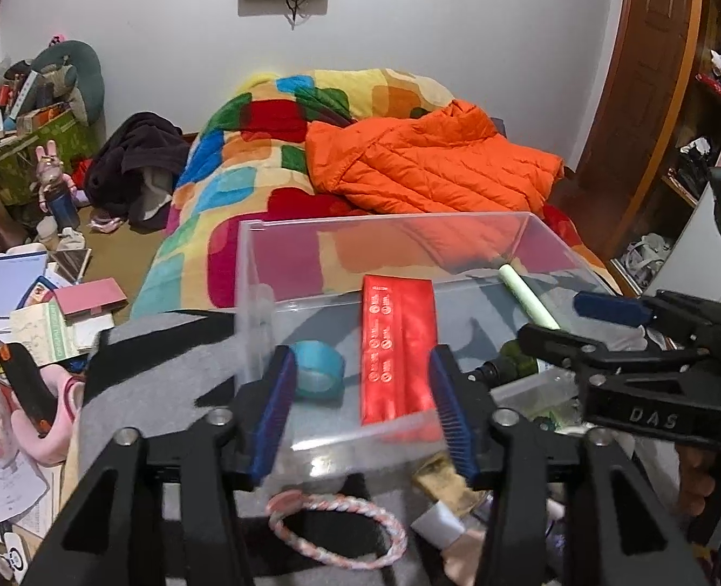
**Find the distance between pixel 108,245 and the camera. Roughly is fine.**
approx. 673 mm

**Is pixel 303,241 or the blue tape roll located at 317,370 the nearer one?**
the blue tape roll located at 317,370

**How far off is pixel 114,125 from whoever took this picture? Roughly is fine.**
approx. 1222 mm

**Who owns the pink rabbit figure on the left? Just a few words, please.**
Can't tell from the photo.

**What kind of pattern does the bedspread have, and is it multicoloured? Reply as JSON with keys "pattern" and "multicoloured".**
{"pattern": "patches of rounded and blocky shapes", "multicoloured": true}

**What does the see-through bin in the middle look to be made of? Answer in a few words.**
Clear plastic.

